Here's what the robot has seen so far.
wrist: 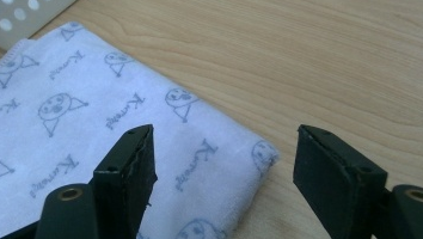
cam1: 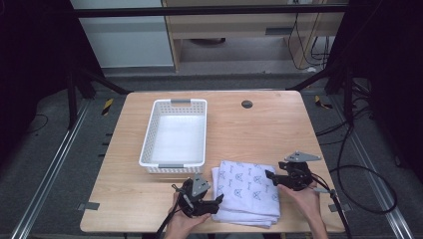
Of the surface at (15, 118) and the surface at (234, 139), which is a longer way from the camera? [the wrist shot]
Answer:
That would be the surface at (15, 118).
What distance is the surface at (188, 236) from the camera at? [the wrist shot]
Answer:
Roughly 10.6 cm from the viewpoint.
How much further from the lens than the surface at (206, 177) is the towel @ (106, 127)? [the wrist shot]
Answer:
I'd say 2.6 cm.
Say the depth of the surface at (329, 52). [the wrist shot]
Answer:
19.1 cm from the camera.
